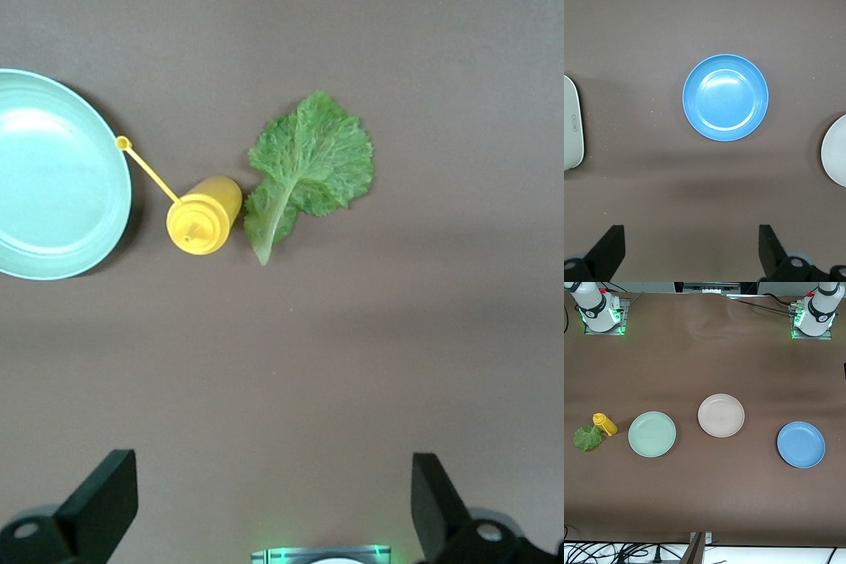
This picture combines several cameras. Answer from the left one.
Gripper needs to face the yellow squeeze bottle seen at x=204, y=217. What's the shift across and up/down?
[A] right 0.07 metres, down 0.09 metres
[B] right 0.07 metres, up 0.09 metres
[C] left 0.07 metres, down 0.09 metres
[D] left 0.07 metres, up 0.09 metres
[D] left 0.07 metres, up 0.09 metres
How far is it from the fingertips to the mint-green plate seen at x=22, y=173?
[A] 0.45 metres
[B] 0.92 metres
[A] 0.45 metres
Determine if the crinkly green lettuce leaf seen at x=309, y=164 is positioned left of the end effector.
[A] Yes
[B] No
[B] No
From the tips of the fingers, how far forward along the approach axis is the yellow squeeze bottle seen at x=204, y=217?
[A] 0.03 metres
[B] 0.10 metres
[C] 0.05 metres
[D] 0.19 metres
[D] 0.19 metres
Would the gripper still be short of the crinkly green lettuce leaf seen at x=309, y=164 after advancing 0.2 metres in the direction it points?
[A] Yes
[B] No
[A] Yes
